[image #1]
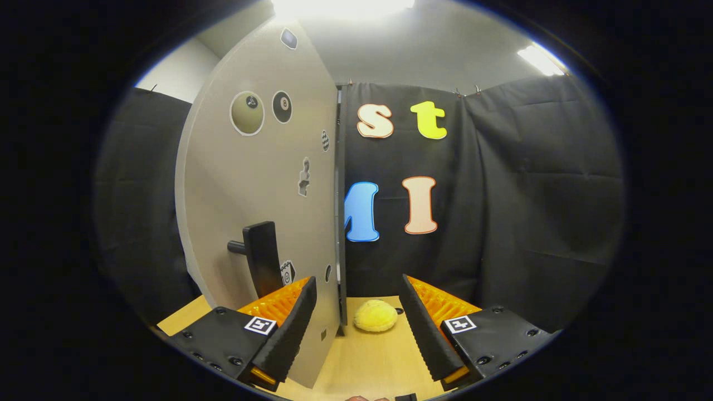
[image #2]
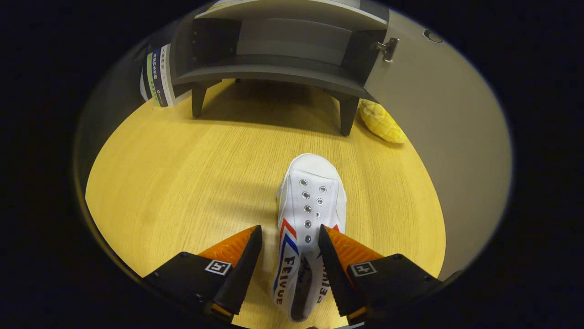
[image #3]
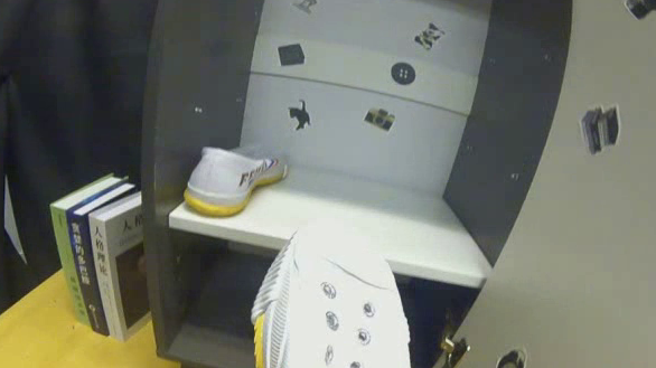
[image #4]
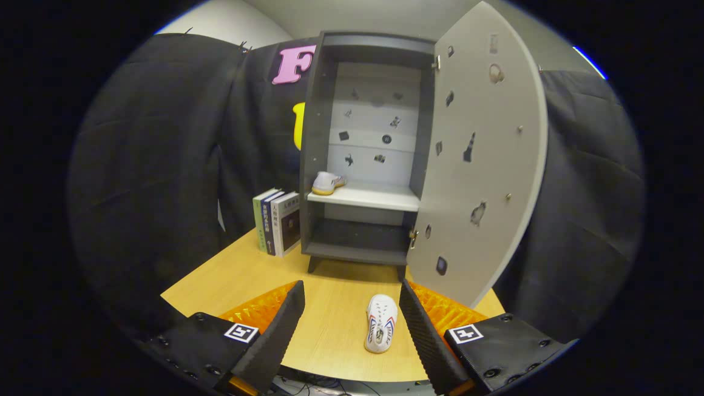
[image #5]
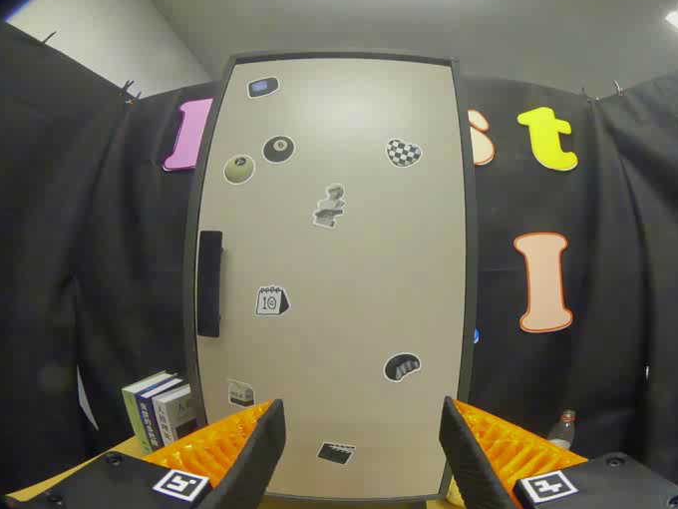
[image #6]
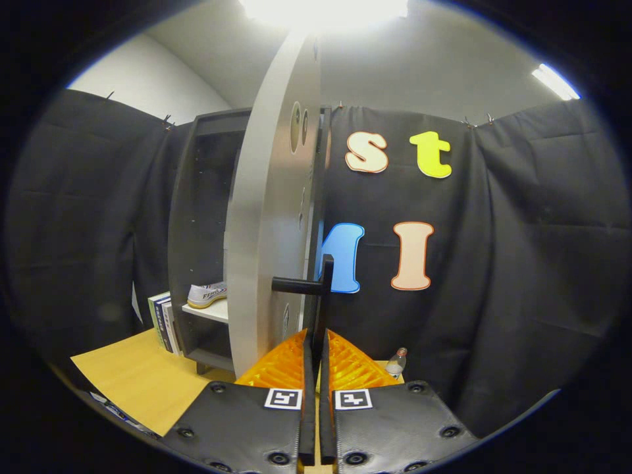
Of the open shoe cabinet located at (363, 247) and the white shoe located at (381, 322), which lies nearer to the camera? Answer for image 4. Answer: the white shoe
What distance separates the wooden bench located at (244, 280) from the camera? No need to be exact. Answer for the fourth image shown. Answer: 21 inches
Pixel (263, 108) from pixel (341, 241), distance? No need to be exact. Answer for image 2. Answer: 12 inches
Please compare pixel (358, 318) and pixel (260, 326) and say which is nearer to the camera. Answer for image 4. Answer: pixel (260, 326)
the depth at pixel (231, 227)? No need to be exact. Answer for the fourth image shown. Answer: 39 inches
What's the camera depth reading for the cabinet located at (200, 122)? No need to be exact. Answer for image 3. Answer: 15 inches
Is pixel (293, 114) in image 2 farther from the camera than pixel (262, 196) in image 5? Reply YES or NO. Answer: NO
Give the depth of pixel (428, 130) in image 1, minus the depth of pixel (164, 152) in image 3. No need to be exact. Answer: 19 inches
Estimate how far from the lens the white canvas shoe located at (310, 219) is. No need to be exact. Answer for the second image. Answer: 5 inches
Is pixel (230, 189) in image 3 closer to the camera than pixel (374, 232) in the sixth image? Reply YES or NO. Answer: YES
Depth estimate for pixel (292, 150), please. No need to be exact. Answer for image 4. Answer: 34 inches
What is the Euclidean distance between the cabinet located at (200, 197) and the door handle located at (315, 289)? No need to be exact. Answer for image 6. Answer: 23 inches
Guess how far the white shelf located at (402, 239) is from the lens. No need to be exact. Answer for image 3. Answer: 15 inches
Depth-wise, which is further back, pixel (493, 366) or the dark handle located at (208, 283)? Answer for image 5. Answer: pixel (493, 366)
